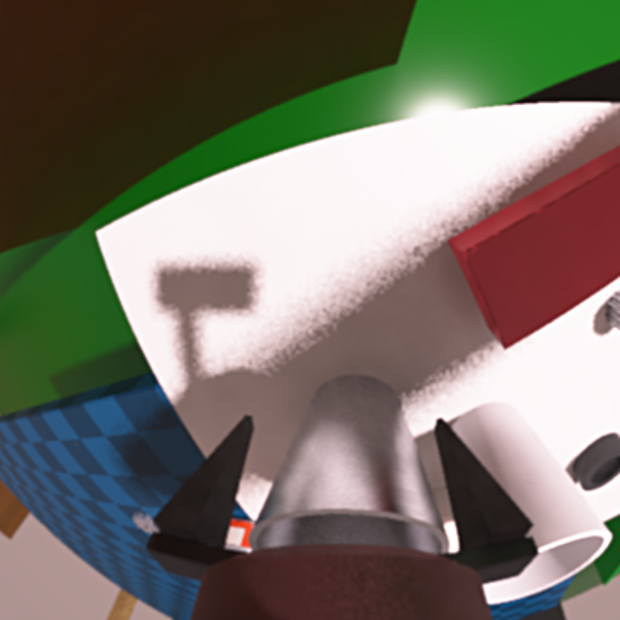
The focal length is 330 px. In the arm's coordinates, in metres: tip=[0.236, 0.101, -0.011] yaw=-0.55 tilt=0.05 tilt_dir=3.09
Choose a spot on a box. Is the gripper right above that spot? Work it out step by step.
Box: at (568, 240)
Going straight down, the gripper lands at: (350, 342)
Gap right in the image ≈ 0.090 m
Gap up in the image ≈ 0.061 m
Image right, in the arm's axes = (cos(yaw), sin(yaw)) = (cos(-0.55), sin(-0.55)) = (0.853, -0.523)
Image up, in the arm's axes = (-sin(yaw), cos(yaw)) = (0.523, 0.853)
Move = gap right × image right + gap up × image up = 0.090 × (0.853, -0.523) + 0.061 × (0.523, 0.853) = (0.109, 0.005) m
Goal = tip + move = (0.236, 0.101) + (0.109, 0.005) = (0.345, 0.106) m
Distance to move = √(0.109² + 0.005²) = 0.109 m
Lined up (within 0.02 m)? 0.109 ≥ 0.02, so no
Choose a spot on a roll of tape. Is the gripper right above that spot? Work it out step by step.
Roll of tape: at (598, 455)
Going straight down, the gripper lands at: (350, 342)
Gap right in the image ≈ 0.187 m
Gap up in the image ≈ -0.088 m
Image right, in the arm's axes = (cos(yaw), sin(yaw)) = (cos(-0.55), sin(-0.55)) = (0.853, -0.523)
Image up, in the arm's axes = (-sin(yaw), cos(yaw)) = (0.523, 0.853)
Move = gap right × image right + gap up × image up = 0.187 × (0.853, -0.523) + (-0.088) × (0.523, 0.853) = (0.113, -0.173) m
Goal = tip + move = (0.236, 0.101) + (0.113, -0.173) = (0.349, -0.072) m
Distance to move = √(0.113² + (-0.173)²) = 0.207 m
Lined up (within 0.02 m)? 0.207 ≥ 0.02, so no
